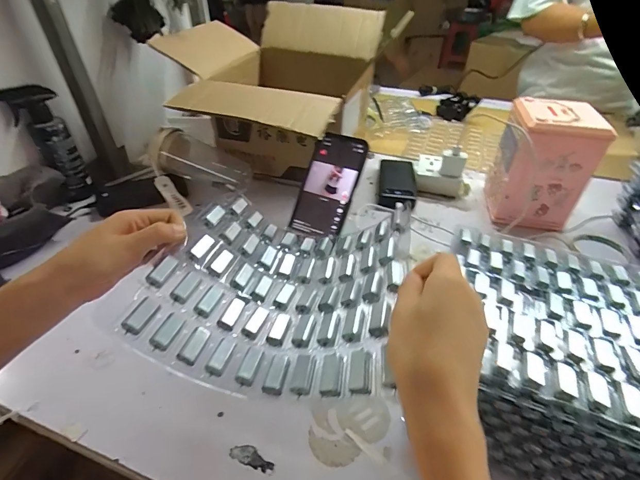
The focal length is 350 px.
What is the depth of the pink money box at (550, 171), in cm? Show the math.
Endpoints: (569, 100), (525, 227)
True size ≈ 23.4 cm
Apparent size = sqrt((569 - 525)^2 + (227 - 100)^2) = 134 px
Distance from the camera = focal length * true size / apparent size = 350 * 23.4 / 134 = 61.1 cm
